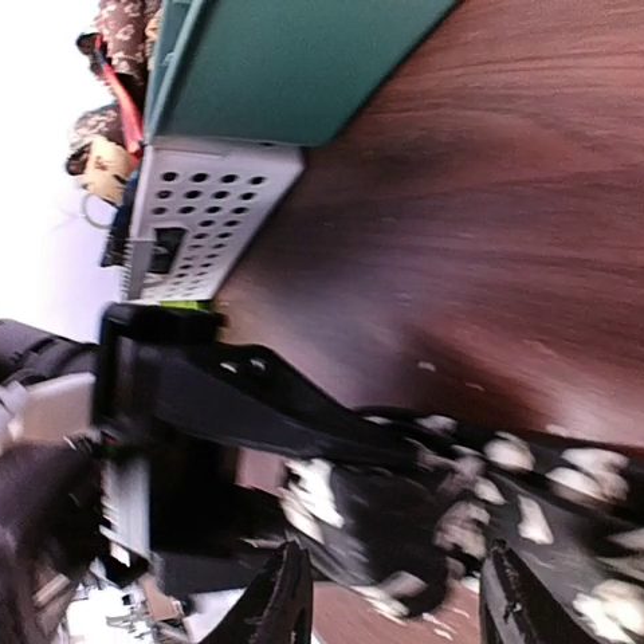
### How far apart sideways are the gripper tips and the green divided tray at <250, 70>, and in what direction? In cm, please. Reply in plain English.
4.9 centimeters to the left, approximately.

### How far apart sideways are the gripper tips and the white basket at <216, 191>, and in what direction? In cm, please. Reply in plain English.
9.0 centimeters to the left, approximately.

### up or down, end-effector frame, gripper line to the white basket, how far
In cm, please. Reply in plain English.
Shift 6.0 centimeters up to line up.

### What's the forward offset of the white basket from the fingertips along the tool axis? In cm, please. Reply in plain English.
Roughly 16.3 centimeters.

### how far ahead along the gripper direction is the green divided tray at <250, 70>
In cm, please. Reply in plain English.
Roughly 9.8 centimeters.

